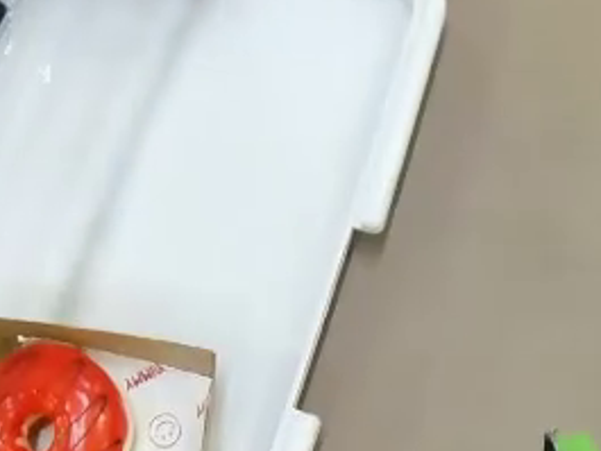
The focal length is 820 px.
- Tell which is farther away: the spot at (350, 73) or the spot at (597, 384).
- The spot at (350, 73) is farther.
- Tell which is farther away: the spot at (370, 393) or the spot at (196, 87).
- The spot at (196, 87) is farther.
- i need the depth for the spot at (416, 132)
A rough figure will do.
- Maybe 463 mm.
- Find the depth of the spot at (225, 449). A rough figure will do.
- Looks like 408 mm.
- The spot at (597, 384) to the spot at (26, 307), how far? A rough figure will do.
- Just about 319 mm.
- How far is the spot at (26, 307) from where the picture was taken? A rough figure will do.
- About 458 mm from the camera.
